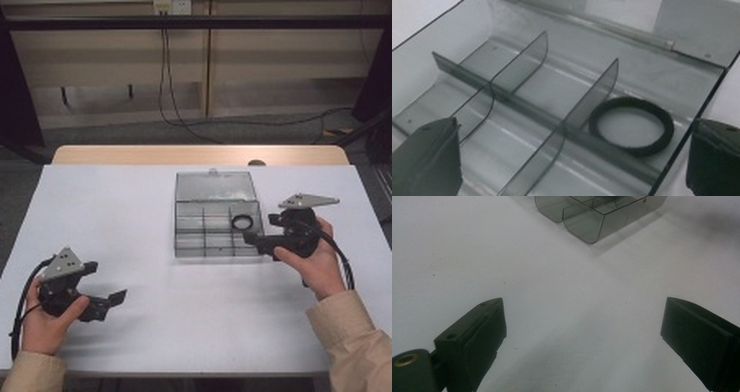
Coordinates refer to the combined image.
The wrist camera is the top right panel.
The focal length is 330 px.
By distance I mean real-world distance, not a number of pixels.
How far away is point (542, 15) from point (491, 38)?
63 mm

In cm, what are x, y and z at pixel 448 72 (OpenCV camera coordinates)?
(-8.7, -1.9, 23.5)

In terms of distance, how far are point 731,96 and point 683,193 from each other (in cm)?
7.9

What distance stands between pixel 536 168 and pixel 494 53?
4.82 inches

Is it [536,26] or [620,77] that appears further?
[536,26]

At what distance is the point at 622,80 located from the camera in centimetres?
22.0

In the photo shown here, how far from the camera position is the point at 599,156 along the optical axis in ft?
0.599

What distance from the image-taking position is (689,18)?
0.264 metres

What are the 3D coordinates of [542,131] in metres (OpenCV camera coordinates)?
(-0.015, 0.021, 0.202)

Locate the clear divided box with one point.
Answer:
(452, 98)

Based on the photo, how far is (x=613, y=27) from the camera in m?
0.201

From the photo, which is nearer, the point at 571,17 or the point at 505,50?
the point at 571,17

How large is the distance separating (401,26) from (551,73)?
0.552 ft

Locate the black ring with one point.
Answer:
(631,124)

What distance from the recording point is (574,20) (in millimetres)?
217

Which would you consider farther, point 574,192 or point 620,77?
point 620,77

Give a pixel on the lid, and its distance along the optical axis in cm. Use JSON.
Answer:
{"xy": [646, 5], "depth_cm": 28.2}

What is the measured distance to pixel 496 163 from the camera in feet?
0.633

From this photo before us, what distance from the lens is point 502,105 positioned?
21.6 centimetres

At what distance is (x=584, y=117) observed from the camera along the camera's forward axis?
199mm
